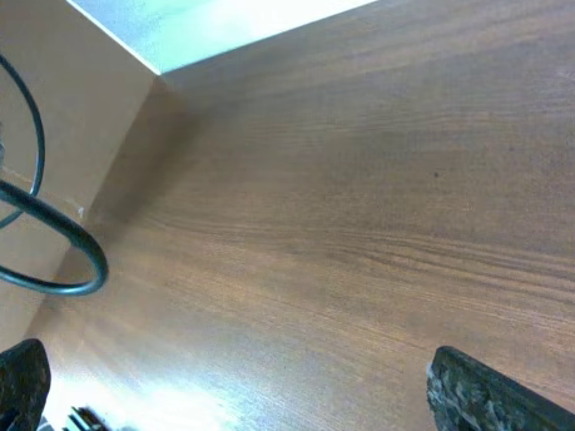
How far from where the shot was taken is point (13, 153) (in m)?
0.813

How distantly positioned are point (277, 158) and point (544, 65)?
1.088 ft

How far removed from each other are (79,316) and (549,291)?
2.454 ft

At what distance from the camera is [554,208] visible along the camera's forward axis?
36.9 centimetres

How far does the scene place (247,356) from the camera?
1.581 ft

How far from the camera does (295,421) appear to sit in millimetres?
411

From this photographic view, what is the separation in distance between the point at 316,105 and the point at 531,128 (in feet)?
0.949

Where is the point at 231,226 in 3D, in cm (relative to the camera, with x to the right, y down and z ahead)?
(-8.6, 1.6, 60.6)

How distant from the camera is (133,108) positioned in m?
1.012

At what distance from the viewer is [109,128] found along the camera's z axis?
967 mm

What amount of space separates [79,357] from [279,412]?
0.456 m

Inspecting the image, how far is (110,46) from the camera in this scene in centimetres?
95.6

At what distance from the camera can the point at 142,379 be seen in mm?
570

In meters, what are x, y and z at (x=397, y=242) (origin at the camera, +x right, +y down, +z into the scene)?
(0.113, 0.028, 0.437)

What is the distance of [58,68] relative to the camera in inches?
34.18

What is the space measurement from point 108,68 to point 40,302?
58.5 centimetres

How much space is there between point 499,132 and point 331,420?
0.327 m

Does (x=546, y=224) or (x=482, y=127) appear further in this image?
(x=482, y=127)

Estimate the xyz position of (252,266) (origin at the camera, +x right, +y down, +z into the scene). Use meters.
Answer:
(-0.048, 0.068, 0.543)

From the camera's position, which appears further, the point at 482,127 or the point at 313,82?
the point at 313,82

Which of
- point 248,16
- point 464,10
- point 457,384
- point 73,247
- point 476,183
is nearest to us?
point 457,384

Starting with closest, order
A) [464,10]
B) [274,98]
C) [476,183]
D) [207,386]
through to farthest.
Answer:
[476,183] → [207,386] → [464,10] → [274,98]

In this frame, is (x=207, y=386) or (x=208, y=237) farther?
(x=208, y=237)
